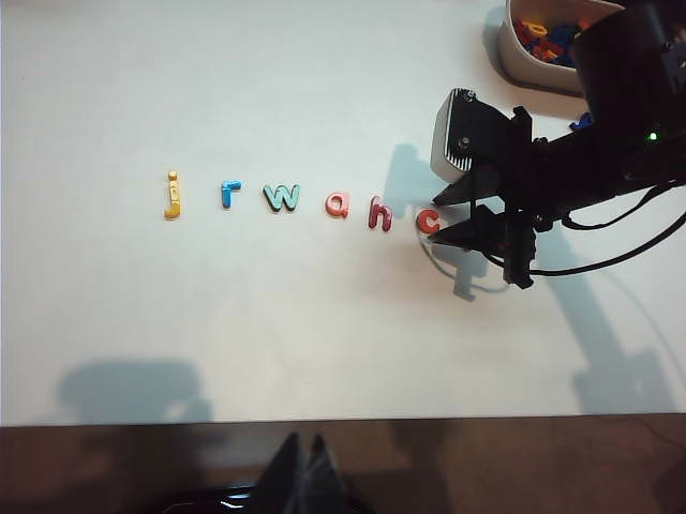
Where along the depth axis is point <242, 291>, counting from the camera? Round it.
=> 41 centimeters
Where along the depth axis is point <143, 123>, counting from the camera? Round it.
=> 43 centimeters
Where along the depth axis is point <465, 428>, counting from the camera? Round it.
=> 115 centimeters
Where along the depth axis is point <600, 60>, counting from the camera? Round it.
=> 31 centimeters
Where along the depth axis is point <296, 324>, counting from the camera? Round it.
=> 41 centimeters
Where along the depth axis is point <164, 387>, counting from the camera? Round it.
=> 37 centimeters
